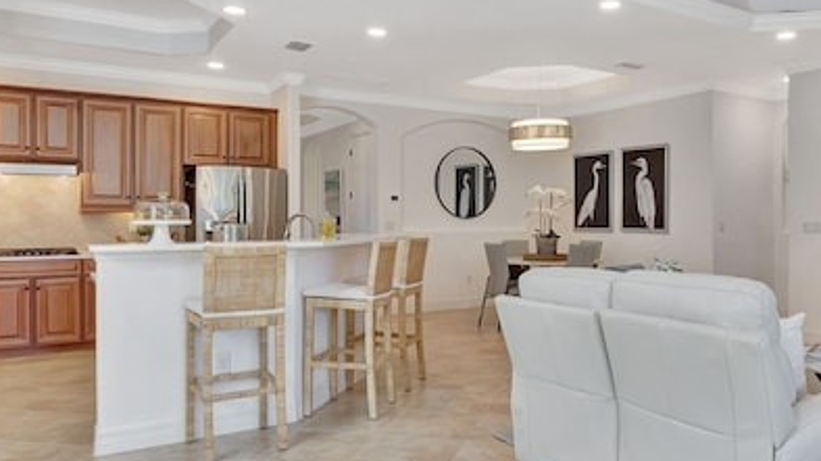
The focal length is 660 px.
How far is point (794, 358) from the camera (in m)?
2.359
